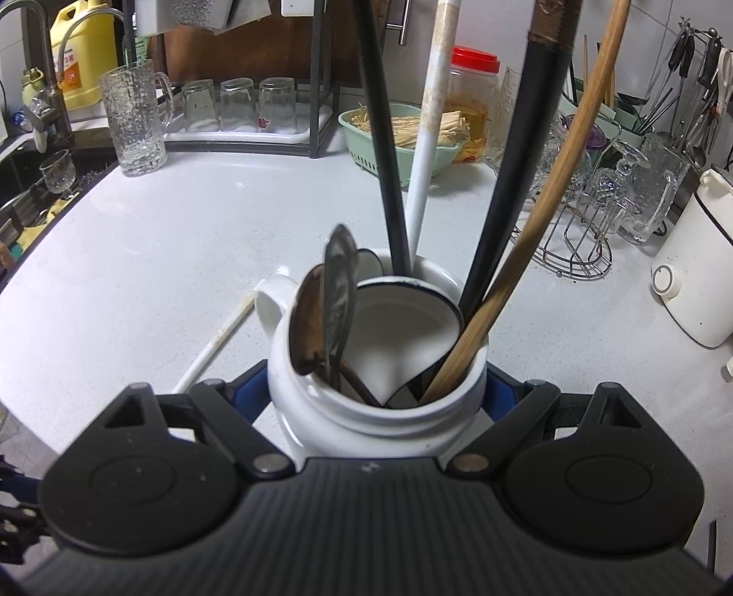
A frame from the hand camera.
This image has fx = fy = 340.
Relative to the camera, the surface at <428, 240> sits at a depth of 33.4 centimeters.
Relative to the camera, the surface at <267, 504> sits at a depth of 4.4 centimeters.
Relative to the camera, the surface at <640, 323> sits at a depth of 28.6 centimeters.
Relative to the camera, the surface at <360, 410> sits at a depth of 7.9 centimeters.
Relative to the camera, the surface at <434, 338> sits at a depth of 9.6 centimeters.
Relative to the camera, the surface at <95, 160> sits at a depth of 46.9 centimeters.
